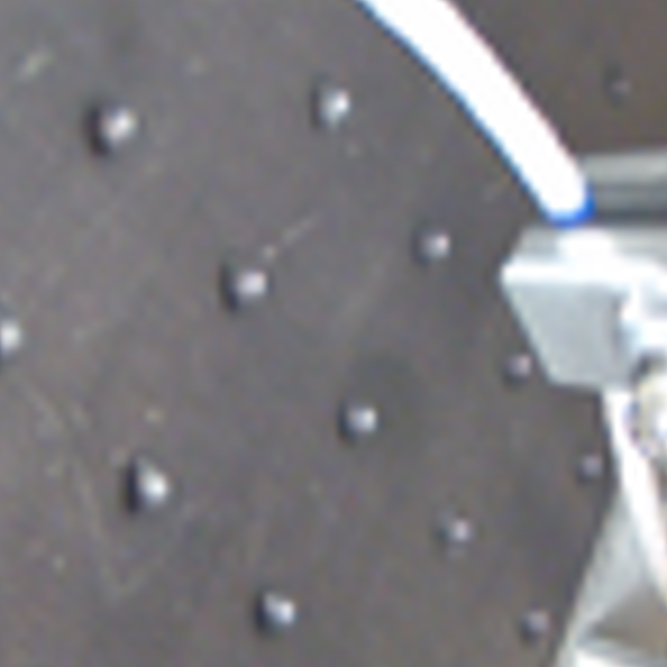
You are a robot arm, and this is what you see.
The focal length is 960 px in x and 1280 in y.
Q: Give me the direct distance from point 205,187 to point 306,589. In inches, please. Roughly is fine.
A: 2
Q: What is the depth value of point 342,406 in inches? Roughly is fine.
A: 6
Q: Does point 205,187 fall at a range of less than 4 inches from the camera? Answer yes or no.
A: No
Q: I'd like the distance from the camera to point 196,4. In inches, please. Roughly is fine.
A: 5
